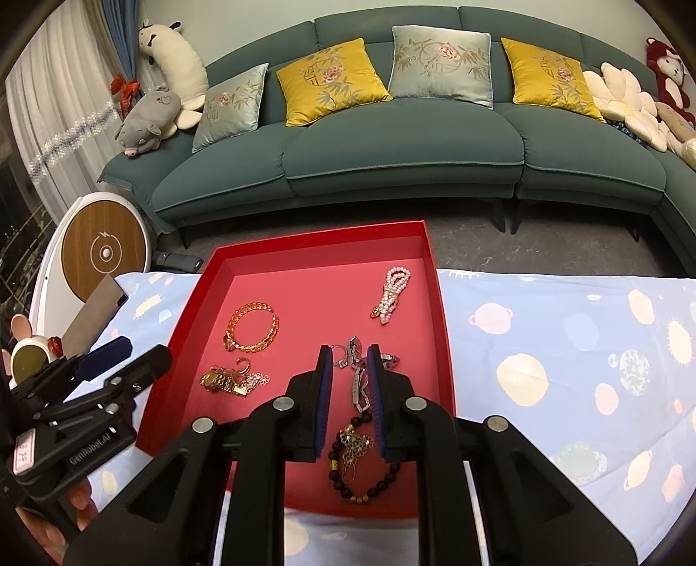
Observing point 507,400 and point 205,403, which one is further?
point 205,403

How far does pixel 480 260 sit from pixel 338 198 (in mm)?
484

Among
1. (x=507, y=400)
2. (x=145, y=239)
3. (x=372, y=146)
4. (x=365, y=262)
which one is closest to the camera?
(x=507, y=400)

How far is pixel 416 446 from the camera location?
0.201 ft

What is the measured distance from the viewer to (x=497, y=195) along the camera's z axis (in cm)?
69.9

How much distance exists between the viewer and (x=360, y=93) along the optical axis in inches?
32.53

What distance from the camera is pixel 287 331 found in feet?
0.830

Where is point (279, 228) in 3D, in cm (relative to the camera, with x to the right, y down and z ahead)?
(-29.2, -23.0, 110.8)

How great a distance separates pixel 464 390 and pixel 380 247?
0.161 metres

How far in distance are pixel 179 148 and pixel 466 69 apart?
1.328 meters

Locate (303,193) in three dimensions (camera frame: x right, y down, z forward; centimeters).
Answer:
(-13.7, -27.6, 79.1)

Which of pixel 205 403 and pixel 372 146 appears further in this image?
pixel 372 146

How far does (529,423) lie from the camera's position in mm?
144

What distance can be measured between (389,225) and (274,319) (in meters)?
0.145

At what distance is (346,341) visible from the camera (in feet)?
0.761

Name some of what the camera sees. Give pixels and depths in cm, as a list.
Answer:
- pale-blue planet-patterned cloth (565, 348): 17.1 cm

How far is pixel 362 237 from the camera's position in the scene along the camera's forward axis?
26.7 cm

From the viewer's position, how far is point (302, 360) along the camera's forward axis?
0.748 feet
